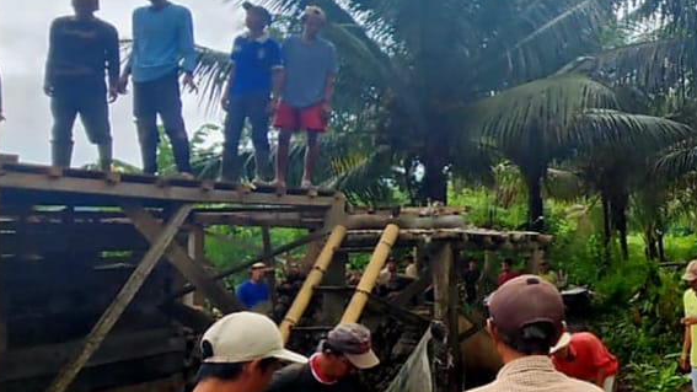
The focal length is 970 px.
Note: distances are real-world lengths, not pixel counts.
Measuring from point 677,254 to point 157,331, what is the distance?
52.5 feet

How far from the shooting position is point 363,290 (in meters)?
6.84

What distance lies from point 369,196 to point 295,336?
662 centimetres

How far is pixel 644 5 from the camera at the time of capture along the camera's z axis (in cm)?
1167

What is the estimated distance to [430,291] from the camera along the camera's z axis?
1296 centimetres

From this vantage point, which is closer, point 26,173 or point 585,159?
point 26,173

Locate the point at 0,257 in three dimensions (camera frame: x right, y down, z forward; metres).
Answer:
(-2.57, 0.46, 7.08)

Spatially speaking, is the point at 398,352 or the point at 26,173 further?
the point at 398,352

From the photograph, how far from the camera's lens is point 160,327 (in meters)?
8.61

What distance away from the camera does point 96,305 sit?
7.98 meters

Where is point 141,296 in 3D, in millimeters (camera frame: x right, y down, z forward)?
(-1814, 885, 8464)

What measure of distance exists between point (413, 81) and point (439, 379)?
5615 mm

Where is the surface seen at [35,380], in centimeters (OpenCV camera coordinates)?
(-233, 137, 715)

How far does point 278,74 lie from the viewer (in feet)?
24.1

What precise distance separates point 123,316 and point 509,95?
6.33 m

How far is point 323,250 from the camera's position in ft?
23.8

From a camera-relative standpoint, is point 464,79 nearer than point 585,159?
Yes

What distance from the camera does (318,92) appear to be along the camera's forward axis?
7.56 m

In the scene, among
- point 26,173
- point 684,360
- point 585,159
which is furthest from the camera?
point 585,159

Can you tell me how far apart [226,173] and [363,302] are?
1726mm

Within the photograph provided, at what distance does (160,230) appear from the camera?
6350 mm

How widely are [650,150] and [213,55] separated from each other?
22.4 feet

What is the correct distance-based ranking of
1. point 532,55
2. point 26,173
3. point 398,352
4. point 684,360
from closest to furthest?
point 26,173, point 684,360, point 398,352, point 532,55
